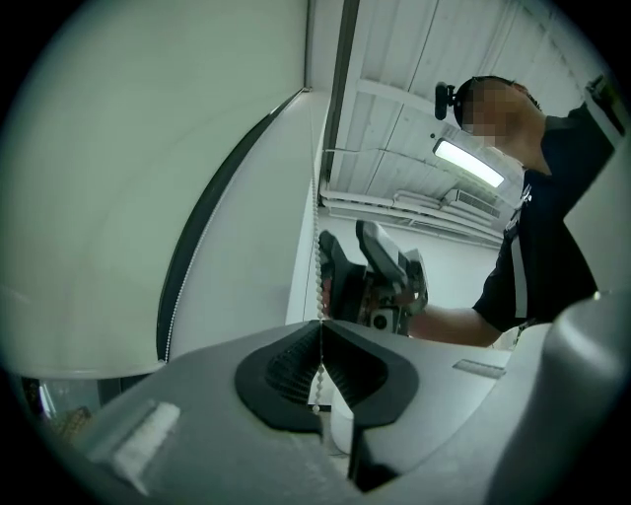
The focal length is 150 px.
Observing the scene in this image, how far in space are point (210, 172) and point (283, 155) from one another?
219 mm

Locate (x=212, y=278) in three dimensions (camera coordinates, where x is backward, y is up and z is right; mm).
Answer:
(-253, -55, -200)

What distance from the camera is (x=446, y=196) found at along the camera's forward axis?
1711 mm

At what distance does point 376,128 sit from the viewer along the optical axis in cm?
120.7

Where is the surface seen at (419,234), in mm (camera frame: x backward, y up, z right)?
(-2090, 257, 1655)

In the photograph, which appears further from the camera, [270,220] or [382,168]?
[382,168]

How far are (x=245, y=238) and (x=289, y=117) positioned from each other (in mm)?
630

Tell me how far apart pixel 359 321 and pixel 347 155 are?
1853 millimetres

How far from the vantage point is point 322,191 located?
1.697m

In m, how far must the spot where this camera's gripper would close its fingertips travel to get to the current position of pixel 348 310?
0.086

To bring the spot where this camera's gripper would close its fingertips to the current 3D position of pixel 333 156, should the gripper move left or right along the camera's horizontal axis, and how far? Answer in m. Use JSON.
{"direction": "right", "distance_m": 0.183}

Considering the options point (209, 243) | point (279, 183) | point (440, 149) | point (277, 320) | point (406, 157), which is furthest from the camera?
point (406, 157)

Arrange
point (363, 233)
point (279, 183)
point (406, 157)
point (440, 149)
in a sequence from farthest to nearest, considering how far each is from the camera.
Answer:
1. point (406, 157)
2. point (440, 149)
3. point (279, 183)
4. point (363, 233)

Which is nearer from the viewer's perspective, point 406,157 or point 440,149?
point 440,149

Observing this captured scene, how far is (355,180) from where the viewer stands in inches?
73.49

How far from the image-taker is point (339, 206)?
186.2 centimetres

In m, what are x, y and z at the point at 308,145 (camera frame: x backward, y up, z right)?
(-0.434, 0.348, -0.025)

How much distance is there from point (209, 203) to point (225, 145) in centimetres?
16.8

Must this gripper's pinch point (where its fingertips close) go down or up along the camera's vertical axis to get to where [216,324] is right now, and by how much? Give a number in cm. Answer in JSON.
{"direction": "down", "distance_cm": 8.0}

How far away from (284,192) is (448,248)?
9.330 ft

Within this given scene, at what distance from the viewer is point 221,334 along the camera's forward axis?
0.701ft

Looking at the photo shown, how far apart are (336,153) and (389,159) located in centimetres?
67.1

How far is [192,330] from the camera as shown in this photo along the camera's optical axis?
210mm

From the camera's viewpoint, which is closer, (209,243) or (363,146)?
(209,243)

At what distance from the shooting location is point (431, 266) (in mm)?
1901

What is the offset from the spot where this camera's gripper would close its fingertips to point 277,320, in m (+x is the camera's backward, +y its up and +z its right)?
(-0.122, -0.063, -0.072)

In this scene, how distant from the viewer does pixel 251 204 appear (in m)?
0.326
